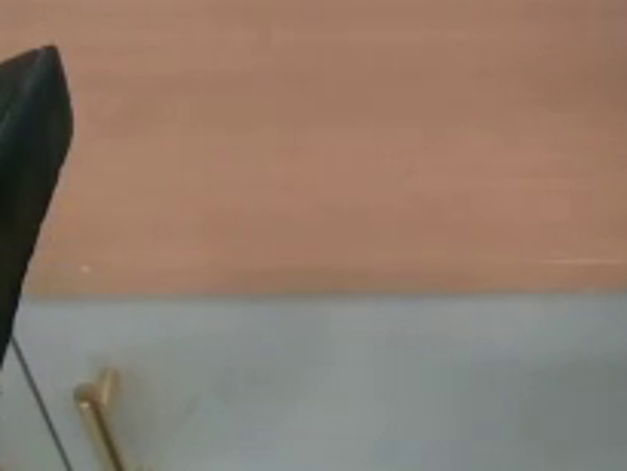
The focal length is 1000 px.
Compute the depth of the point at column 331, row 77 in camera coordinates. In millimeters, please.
Maybe 478 millimeters.
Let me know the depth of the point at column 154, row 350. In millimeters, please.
Its depth is about 456 millimeters.
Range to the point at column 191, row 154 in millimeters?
Approximately 446 millimeters.
